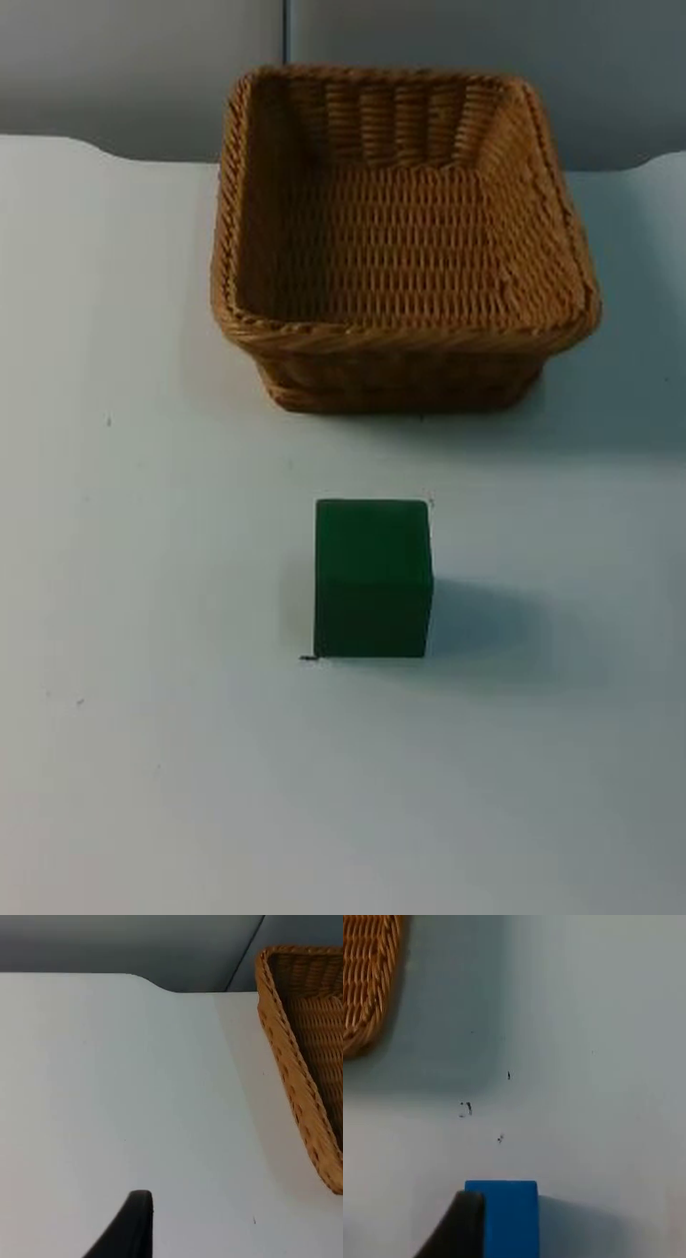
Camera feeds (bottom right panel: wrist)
From where this photo was taken, how far away is the blue cube @ <508, 1220>, in inches? Reply in plain English.
Answer:
Roughly 13.9 inches from the viewpoint.
How far is the spot at <537, 1254> from me, looking through this camera, in inches? Reply in plain English.
Answer:
It's 13.5 inches away.
For this image, is the spot at <508, 1022> less than 14 inches away from the camera?
Answer:
No.
